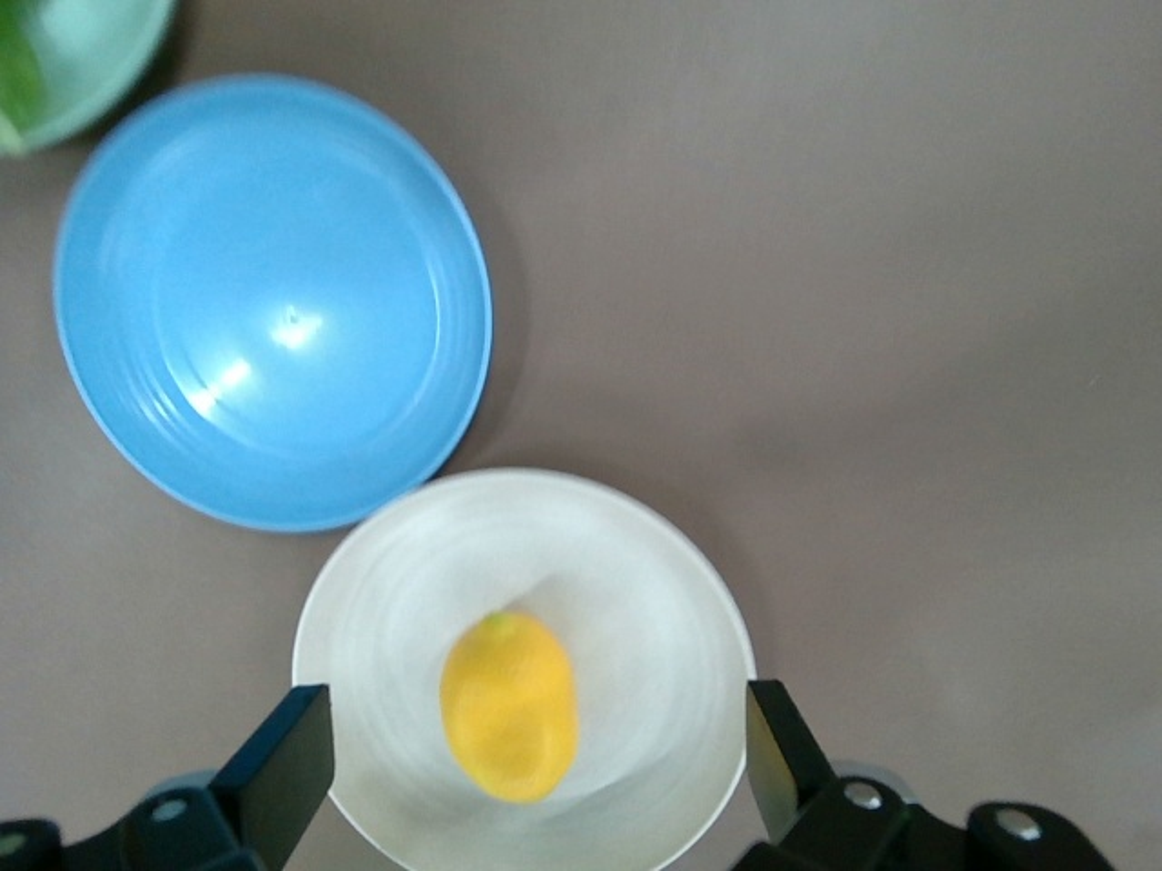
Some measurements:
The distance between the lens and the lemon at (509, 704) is 299mm.
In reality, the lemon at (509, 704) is 60mm wide.
